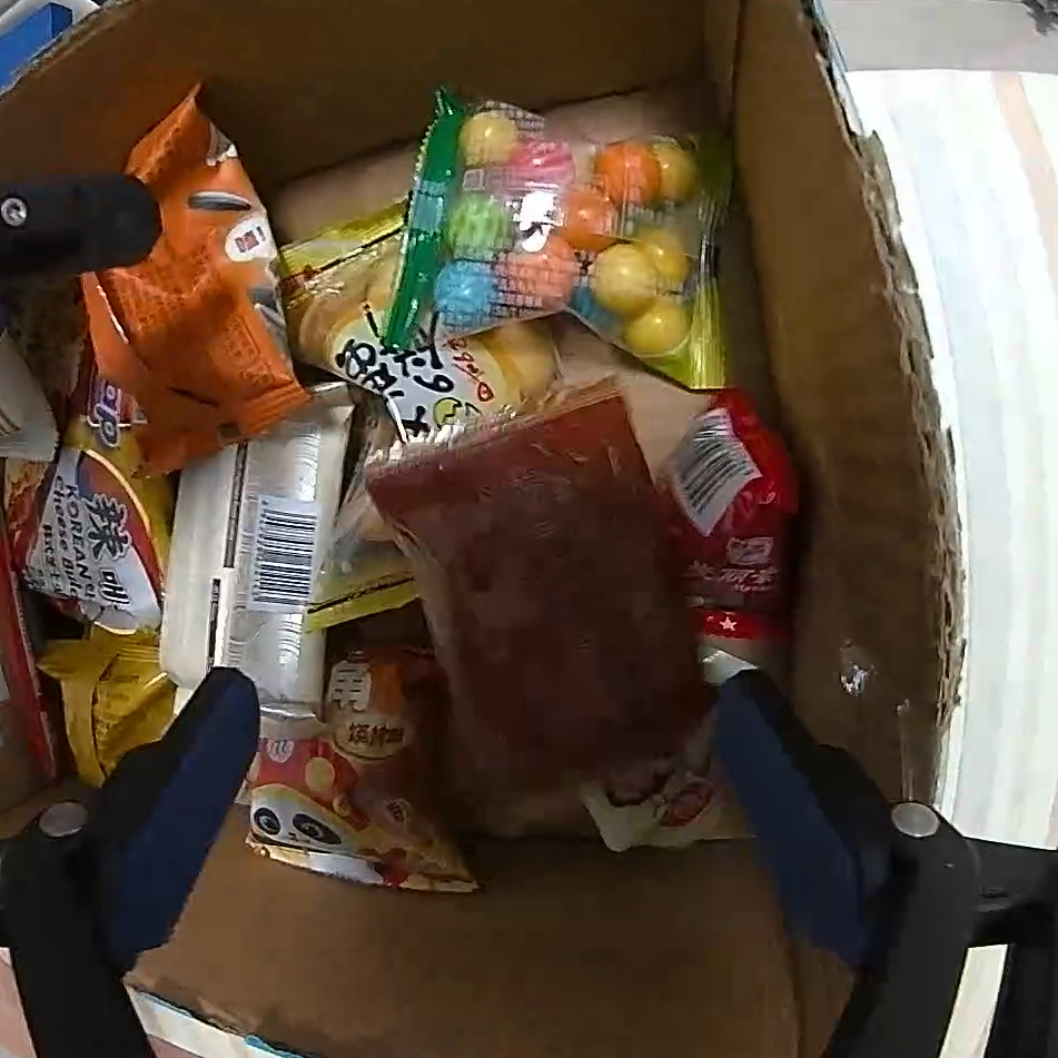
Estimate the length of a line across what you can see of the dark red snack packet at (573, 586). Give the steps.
True span ≈ 5.8 cm
Endpoints: (431, 627), (676, 558)
Span in pixels = √((676 - 431)² + (627 - 558)²) = 255 px
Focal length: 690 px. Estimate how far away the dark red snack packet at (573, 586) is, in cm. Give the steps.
Depth = focal length × true span / span in pixels = 690 × 5.8 / 255 = 15.7 cm
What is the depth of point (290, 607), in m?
0.179
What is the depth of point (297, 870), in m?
0.198
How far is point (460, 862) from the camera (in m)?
0.180
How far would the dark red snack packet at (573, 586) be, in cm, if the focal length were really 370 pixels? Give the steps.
Depth = focal length × true span / span in pixels = 370 × 5.8 / 255 = 8.4 cm
